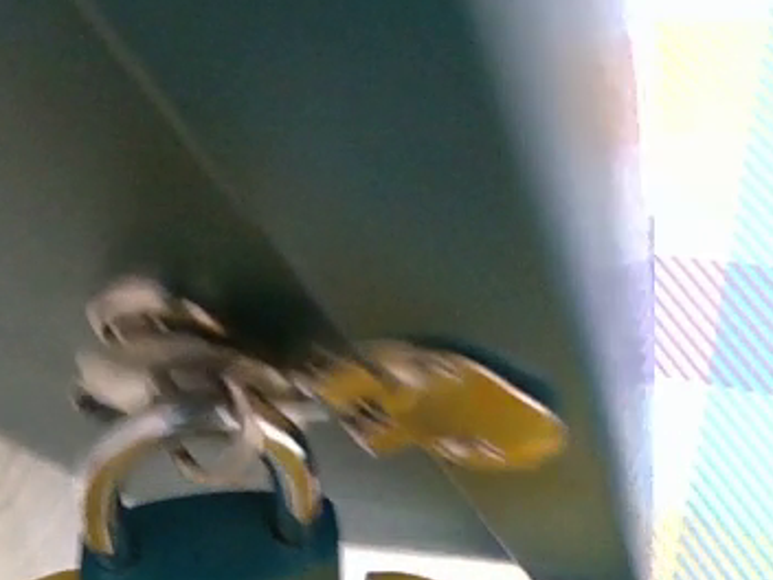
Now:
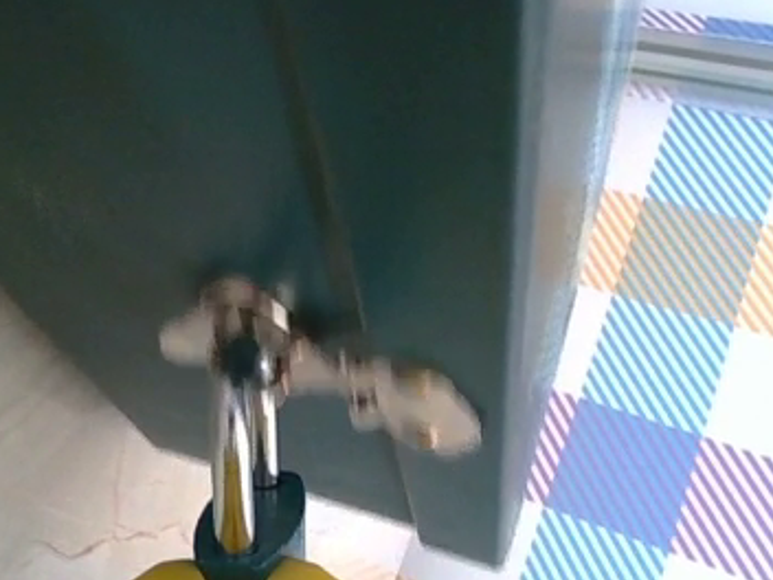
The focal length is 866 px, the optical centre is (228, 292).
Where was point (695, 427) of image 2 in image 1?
out of view
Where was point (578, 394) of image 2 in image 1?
[724, 257]
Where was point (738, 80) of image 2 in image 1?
out of view
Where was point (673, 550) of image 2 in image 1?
out of view
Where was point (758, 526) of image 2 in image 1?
out of view
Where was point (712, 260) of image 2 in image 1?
out of view
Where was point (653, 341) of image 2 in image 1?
out of view
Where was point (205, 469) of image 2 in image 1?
hidden
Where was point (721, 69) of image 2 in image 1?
out of view
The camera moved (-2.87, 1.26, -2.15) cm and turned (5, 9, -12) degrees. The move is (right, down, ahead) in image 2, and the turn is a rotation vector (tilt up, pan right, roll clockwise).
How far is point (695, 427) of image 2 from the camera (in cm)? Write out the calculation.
In image 1: out of view, so can't triangulate
Estimated depth ≈ 63.0 cm
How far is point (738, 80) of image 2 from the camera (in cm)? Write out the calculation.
In image 1: out of view, so can't triangulate
Estimated depth ≈ 68.3 cm
